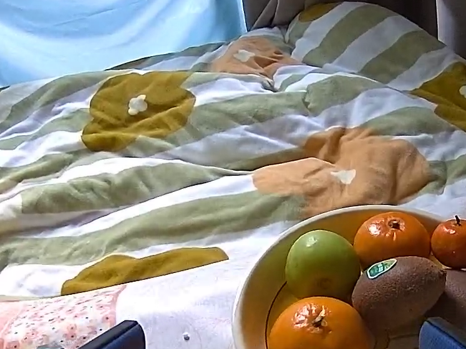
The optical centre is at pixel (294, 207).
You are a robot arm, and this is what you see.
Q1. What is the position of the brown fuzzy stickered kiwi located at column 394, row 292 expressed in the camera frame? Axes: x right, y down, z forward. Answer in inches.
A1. (2.8, 1.8, 11.0)

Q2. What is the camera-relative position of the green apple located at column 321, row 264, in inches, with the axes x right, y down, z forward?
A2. (1.1, 1.2, 12.4)

